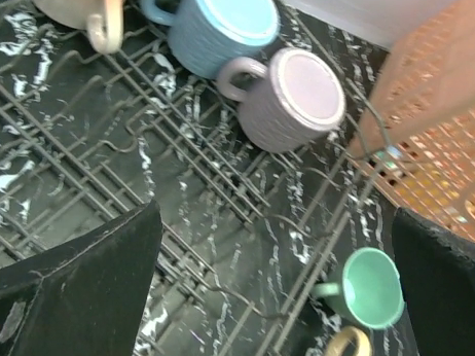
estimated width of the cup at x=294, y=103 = 0.118m.
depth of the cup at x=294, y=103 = 0.413m.
